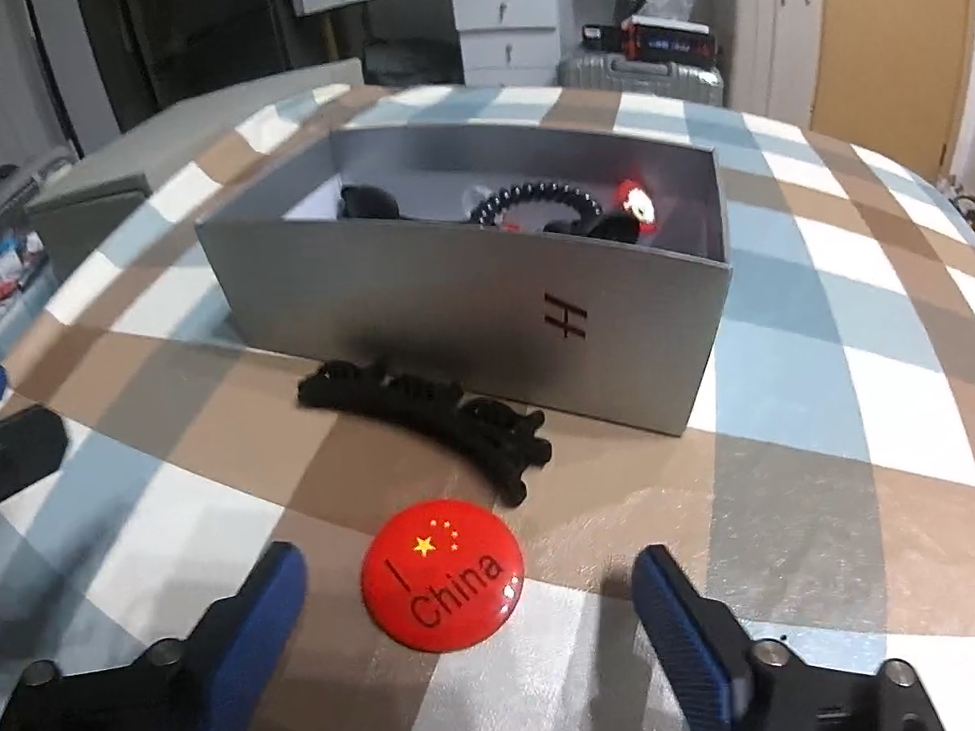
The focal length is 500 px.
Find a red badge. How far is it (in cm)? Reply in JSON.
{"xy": [442, 575], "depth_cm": 12.4}
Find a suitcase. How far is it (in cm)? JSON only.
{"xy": [603, 71], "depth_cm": 108.1}
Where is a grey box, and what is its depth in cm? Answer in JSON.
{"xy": [577, 325], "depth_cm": 13.3}
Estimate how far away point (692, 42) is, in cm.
93.5
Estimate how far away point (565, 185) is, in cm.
19.5
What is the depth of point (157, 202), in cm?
32.5
